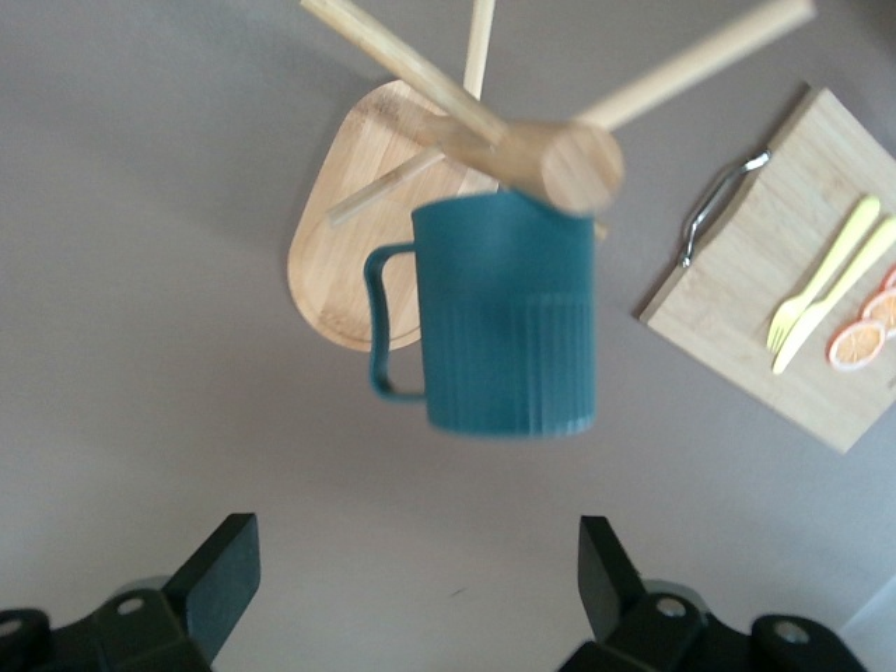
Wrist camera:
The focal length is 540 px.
Expressed in the hand's own frame, the displacement to the cup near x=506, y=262 is 3cm to the right, 9cm up and 2cm forward.
